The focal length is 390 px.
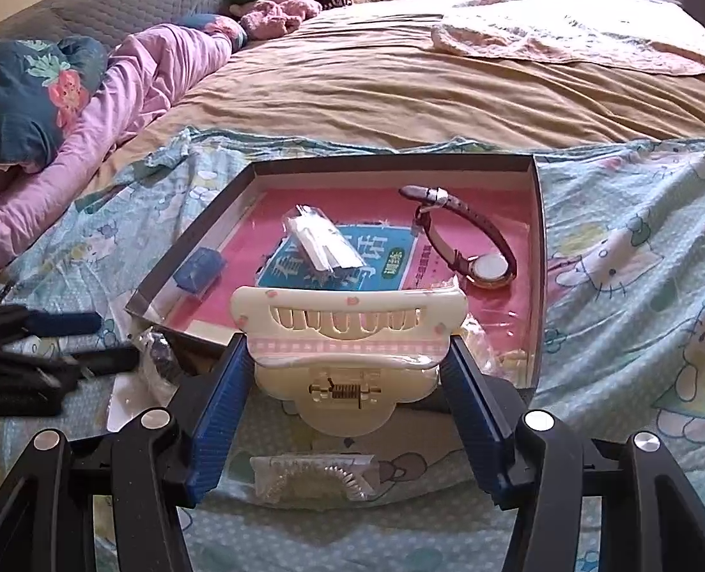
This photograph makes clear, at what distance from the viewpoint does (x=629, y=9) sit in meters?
0.764

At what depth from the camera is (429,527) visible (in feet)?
0.555

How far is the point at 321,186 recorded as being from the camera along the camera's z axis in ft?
1.318

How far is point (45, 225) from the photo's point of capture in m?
0.532

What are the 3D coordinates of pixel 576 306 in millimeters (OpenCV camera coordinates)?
(149, 17, 231)

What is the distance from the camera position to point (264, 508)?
19.2 cm

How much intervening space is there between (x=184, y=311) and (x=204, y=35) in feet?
3.613

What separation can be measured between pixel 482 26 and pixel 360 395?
0.972 meters

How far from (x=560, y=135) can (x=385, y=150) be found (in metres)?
0.211

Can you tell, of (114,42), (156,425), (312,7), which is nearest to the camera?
(156,425)

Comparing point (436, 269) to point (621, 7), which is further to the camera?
point (621, 7)

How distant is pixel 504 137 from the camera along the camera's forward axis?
1.320ft

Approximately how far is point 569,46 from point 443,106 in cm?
36.0

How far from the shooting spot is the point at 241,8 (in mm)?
1670

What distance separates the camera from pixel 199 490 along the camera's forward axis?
6.6cm

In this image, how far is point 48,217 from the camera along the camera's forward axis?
53.6 centimetres

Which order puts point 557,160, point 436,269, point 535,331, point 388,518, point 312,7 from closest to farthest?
point 388,518, point 535,331, point 436,269, point 557,160, point 312,7

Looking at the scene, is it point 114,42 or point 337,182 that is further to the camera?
point 114,42

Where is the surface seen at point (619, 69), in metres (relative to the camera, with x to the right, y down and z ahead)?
(0.457, -0.350, 0.470)

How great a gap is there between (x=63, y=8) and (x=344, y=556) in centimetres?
187.8

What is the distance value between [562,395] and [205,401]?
0.642ft

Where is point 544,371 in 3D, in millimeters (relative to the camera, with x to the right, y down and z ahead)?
(115, 54, 214)

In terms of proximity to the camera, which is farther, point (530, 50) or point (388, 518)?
point (530, 50)
